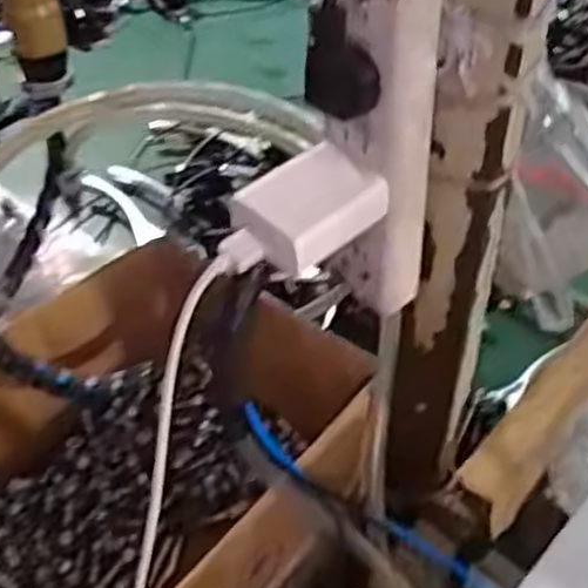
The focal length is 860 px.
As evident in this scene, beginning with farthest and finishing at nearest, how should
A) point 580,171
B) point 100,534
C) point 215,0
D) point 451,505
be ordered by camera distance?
point 215,0 → point 100,534 → point 451,505 → point 580,171

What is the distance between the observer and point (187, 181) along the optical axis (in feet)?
2.867

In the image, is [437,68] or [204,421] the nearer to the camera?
[437,68]

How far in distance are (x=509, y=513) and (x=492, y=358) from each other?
237mm

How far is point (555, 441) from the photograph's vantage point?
1.977ft

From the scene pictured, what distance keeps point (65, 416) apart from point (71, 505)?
0.205ft

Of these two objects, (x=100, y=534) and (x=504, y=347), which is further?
(x=504, y=347)

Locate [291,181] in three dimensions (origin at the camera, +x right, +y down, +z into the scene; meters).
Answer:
(-0.001, -0.053, 0.396)

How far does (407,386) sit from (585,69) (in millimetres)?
741

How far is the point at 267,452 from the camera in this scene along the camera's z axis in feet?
1.556

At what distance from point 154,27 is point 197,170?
43.1 cm

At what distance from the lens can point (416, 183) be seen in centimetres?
40.6

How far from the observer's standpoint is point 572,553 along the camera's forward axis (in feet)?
1.298

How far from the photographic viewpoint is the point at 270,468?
0.485m

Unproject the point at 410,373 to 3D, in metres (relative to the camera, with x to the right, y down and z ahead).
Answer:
(0.068, 0.046, 0.509)

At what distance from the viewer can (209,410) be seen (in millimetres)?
689

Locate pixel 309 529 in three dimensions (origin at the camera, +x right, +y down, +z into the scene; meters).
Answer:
(0.010, 0.144, 0.543)

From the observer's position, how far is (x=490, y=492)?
58.9cm

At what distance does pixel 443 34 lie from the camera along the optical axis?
359mm

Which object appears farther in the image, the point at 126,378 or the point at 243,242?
the point at 126,378

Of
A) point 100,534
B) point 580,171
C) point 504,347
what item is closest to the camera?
point 580,171

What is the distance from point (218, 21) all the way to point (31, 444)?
31.37 inches

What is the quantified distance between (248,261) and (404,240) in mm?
95
